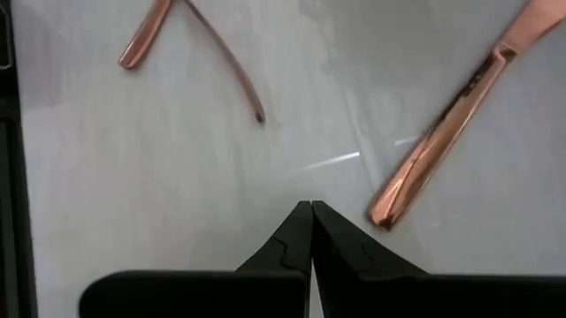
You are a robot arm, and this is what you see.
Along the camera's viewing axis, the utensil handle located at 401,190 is 14.4cm out.
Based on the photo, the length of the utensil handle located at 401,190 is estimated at 11.9cm.
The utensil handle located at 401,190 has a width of 1.3cm.
